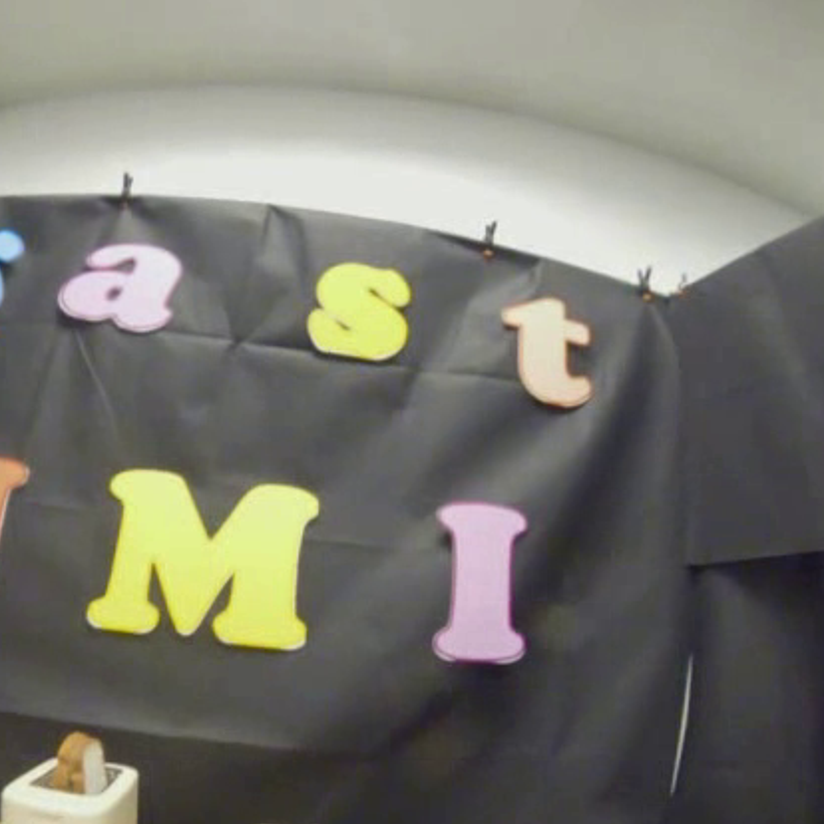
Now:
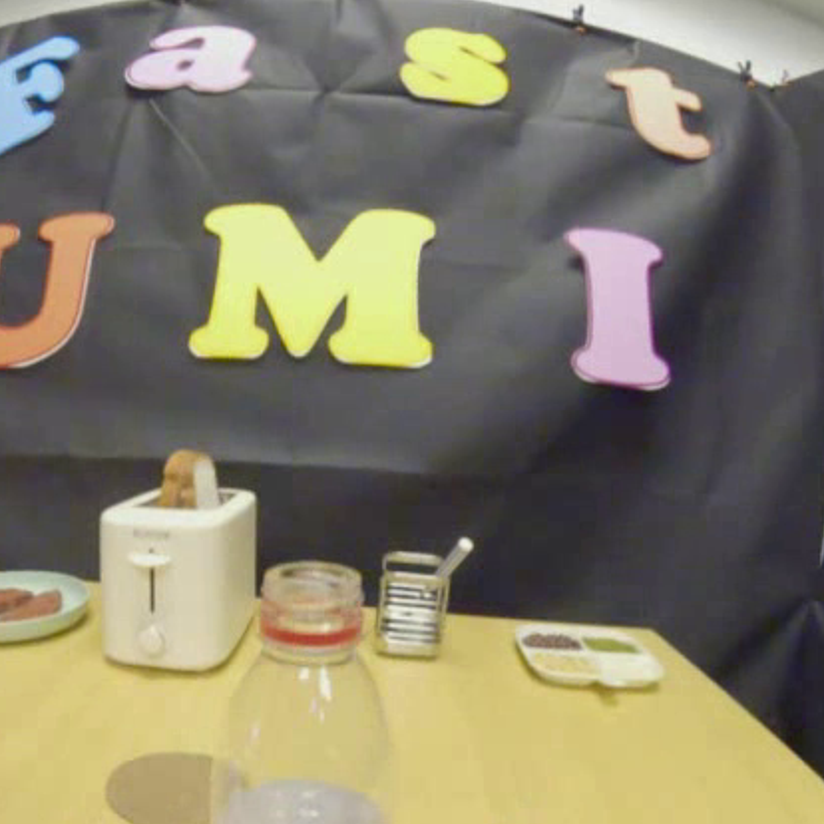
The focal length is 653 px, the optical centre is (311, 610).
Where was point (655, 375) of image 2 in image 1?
[511, 649]
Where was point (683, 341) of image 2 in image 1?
[543, 606]
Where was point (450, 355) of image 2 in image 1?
[323, 638]
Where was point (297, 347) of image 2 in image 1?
[184, 626]
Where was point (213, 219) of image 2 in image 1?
[119, 483]
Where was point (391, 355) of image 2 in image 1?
[268, 638]
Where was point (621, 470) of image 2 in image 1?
[478, 732]
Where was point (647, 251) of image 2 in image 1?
[514, 523]
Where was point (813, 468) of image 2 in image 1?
[665, 710]
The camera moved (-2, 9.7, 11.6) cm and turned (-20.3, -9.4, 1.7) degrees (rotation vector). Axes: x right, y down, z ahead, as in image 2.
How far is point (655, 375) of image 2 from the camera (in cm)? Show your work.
In image 1: (511, 649)
Lens distortion: too large to triangulate
Estimated depth: about 82.3 cm
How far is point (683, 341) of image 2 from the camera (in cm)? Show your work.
In image 1: (543, 606)
Lens distortion: too large to triangulate
Estimated depth: about 80.9 cm
